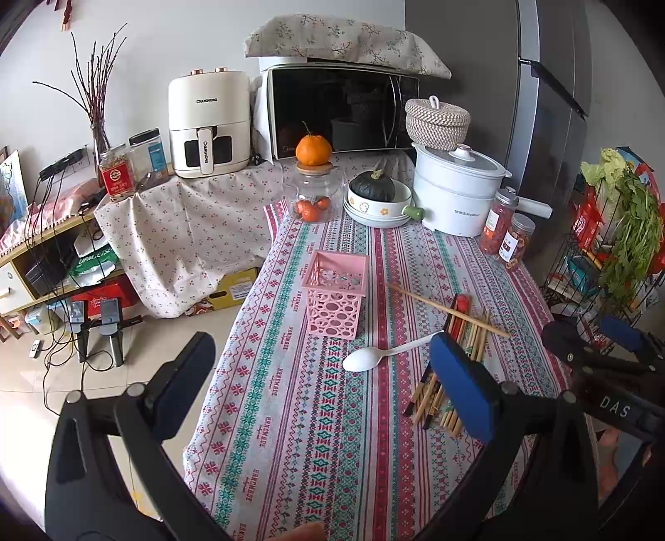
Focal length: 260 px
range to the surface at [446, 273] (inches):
18.0
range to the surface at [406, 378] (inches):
11.7
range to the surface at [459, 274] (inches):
17.8
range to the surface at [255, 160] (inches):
26.7
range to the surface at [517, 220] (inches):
15.7
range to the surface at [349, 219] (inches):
23.9
